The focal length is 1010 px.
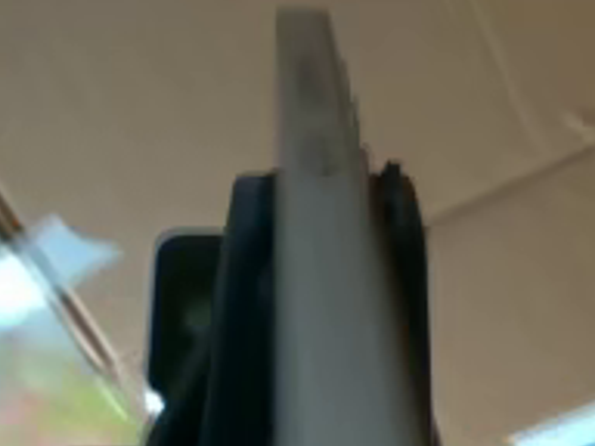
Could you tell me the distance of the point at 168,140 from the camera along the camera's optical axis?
0.738 m

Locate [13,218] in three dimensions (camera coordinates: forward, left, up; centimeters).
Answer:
(76.5, 21.5, 0.3)

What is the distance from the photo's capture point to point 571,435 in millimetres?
821

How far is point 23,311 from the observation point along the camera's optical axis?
0.787 meters

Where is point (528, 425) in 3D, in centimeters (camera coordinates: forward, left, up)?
(81.9, -19.0, -16.7)

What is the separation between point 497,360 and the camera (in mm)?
798

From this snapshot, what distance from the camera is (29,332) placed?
79.6 centimetres

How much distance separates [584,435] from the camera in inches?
32.30

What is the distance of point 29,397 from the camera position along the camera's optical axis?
2.683 feet

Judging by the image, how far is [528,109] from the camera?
72.1 centimetres

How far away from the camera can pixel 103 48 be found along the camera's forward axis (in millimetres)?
715

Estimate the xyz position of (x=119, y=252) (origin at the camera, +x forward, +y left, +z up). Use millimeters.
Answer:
(772, 136, -23)

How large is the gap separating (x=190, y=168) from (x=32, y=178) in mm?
119

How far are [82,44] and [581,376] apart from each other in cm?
46.0
